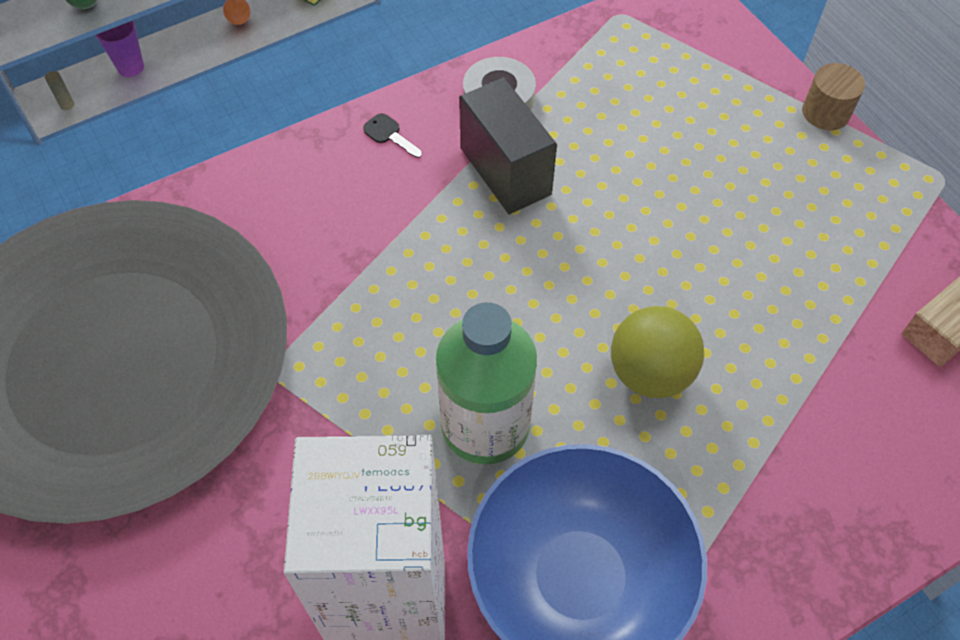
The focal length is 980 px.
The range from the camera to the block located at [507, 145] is 75.9cm.
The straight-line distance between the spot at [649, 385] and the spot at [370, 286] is 23.5cm.
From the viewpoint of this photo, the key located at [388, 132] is 85.0cm away.
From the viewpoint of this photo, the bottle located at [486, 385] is 60.5cm away.
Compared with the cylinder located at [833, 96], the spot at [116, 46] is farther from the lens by 121.0cm.
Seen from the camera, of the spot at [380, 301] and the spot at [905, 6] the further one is the spot at [905, 6].
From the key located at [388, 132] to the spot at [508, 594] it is 41.5cm.
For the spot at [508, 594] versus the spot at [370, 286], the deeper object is the spot at [370, 286].
